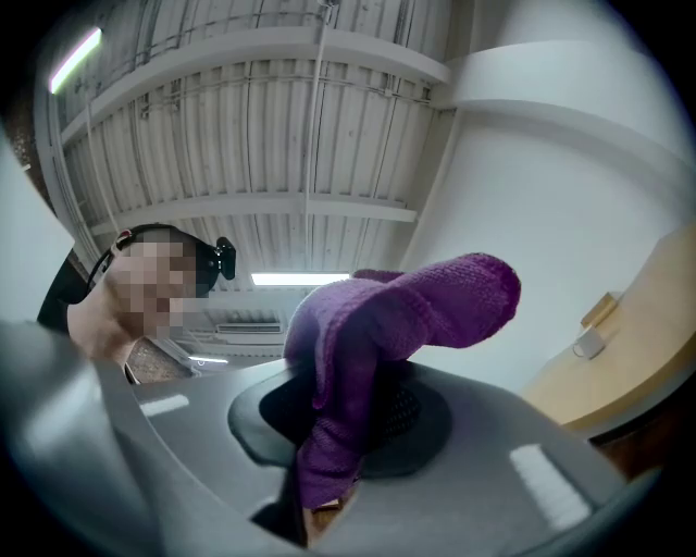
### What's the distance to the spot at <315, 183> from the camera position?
5.6 ft.

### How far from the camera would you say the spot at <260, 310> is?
10.1 ft.

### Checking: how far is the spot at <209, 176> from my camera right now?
4.6 ft.

